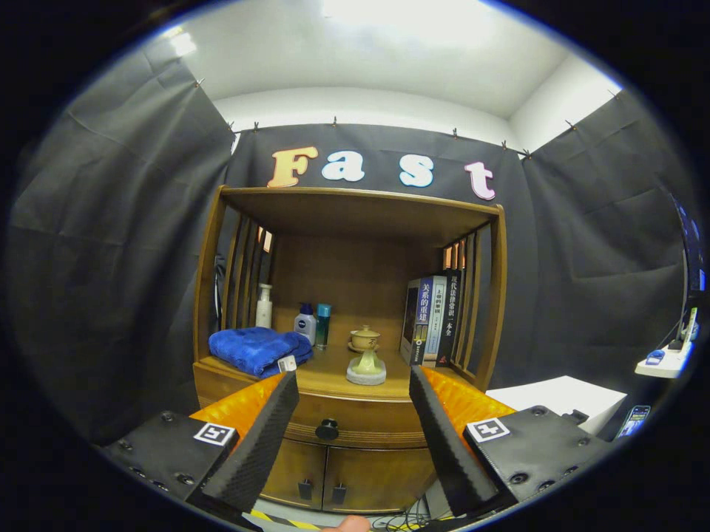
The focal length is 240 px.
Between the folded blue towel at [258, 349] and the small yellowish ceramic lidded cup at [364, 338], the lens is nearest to the folded blue towel.
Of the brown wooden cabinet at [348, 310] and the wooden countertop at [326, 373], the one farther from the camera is the brown wooden cabinet.
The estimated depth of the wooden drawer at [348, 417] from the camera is 325 millimeters.
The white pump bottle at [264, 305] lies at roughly 628 millimeters from the camera.
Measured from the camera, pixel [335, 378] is 413 millimeters away.
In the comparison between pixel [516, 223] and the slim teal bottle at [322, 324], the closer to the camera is the slim teal bottle at [322, 324].
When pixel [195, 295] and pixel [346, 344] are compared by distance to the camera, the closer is pixel [195, 295].
